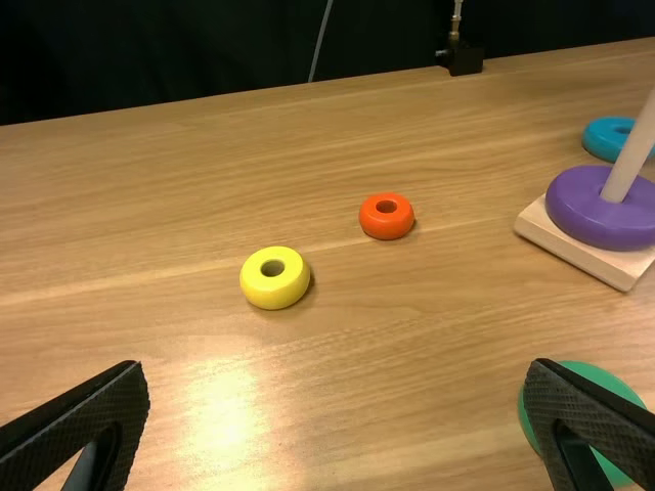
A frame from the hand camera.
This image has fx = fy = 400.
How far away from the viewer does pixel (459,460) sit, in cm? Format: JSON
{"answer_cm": 19}

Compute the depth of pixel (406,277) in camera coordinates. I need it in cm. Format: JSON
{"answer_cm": 29}

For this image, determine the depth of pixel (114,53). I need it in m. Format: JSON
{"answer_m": 0.67}

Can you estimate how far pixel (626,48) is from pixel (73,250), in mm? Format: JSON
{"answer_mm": 766}

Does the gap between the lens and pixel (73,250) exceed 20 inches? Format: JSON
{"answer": false}

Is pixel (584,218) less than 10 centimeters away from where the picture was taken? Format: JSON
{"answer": false}

